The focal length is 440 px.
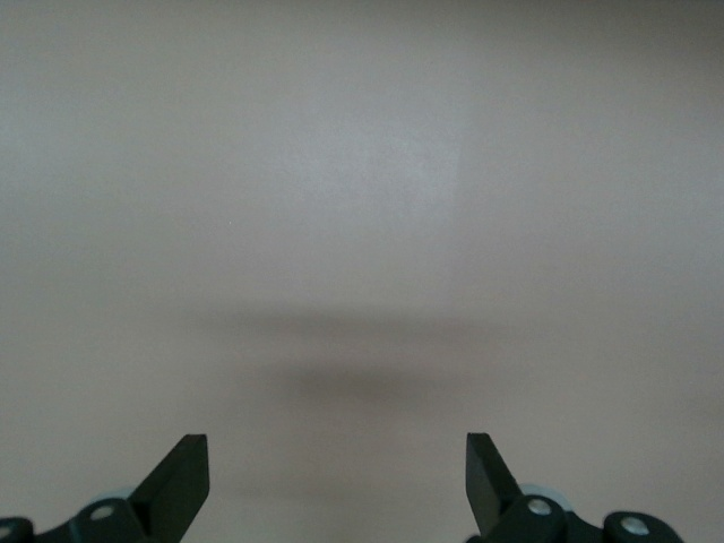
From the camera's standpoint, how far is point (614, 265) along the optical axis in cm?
53.9

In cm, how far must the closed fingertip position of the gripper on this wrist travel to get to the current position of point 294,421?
42.5

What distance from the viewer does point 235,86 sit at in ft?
1.69

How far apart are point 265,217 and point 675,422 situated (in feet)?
1.92

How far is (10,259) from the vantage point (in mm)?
539

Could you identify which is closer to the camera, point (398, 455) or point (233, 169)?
point (233, 169)

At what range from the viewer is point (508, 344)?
0.55 m

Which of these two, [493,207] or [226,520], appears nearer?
[493,207]

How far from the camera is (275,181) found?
52.8cm

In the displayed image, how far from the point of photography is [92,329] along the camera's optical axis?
0.55m

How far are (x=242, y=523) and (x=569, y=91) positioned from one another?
685 millimetres

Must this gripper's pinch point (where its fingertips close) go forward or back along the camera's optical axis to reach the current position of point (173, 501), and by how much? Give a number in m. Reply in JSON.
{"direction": "back", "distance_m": 0.040}

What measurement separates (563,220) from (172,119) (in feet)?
1.60

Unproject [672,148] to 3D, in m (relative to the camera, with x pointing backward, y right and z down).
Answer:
(-0.522, 0.369, -0.154)

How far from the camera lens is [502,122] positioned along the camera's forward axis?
51.9 cm

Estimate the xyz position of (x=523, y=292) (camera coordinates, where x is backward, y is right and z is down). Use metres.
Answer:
(-0.543, 0.196, 0.020)

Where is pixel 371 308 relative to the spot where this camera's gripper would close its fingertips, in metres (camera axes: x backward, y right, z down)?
(-0.382, 0.018, -0.023)

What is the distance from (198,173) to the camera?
527mm

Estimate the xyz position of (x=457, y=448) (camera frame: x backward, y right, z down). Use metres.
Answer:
(-0.566, 0.119, 0.223)

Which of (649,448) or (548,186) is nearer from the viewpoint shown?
(548,186)

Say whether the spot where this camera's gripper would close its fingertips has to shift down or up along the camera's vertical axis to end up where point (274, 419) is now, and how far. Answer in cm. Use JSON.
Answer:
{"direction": "down", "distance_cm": 12.1}

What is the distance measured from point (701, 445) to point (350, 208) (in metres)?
0.55

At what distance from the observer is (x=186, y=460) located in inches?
5.22

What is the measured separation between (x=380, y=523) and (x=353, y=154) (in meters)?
0.48

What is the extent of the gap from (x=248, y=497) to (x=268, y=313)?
24.9 cm
